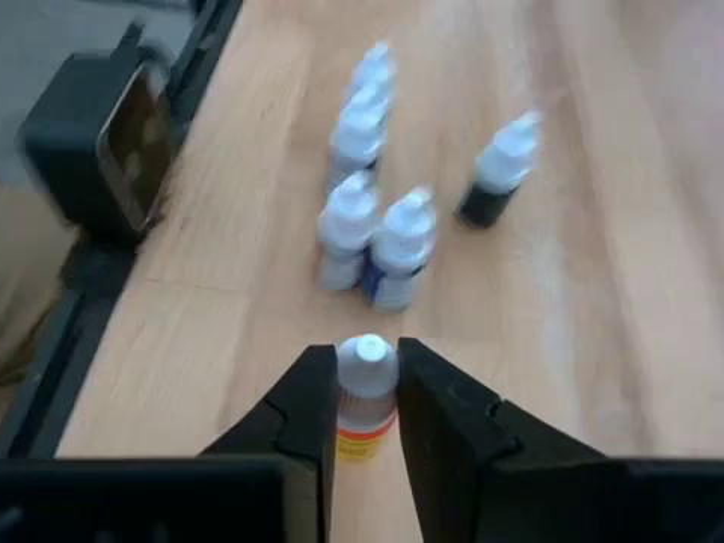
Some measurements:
[INFO] farther target (the small white-capped bottle seen at (347, 219), the white cap seen at (504, 163)): the white cap
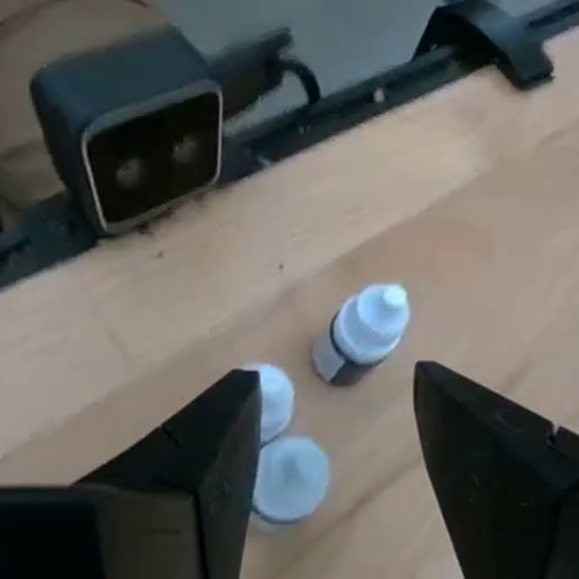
[INFO] farther target (the small white-capped bottle seen at (362, 336), the white cap seen at (291, 484)): the small white-capped bottle
